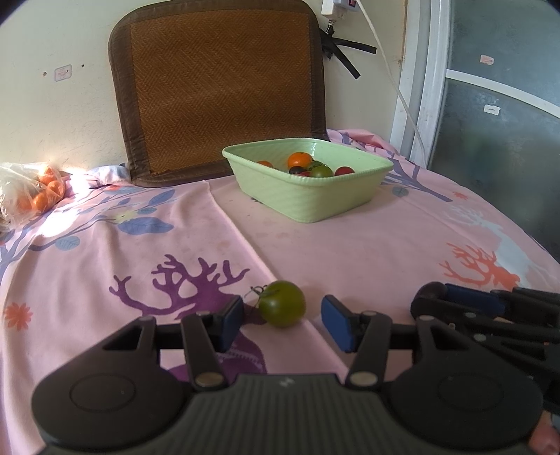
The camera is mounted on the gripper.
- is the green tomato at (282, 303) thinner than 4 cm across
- yes
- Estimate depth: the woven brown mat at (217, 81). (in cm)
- 35.6 cm
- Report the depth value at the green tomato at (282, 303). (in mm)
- 140 mm
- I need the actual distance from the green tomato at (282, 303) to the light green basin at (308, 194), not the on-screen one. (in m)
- 0.116 m
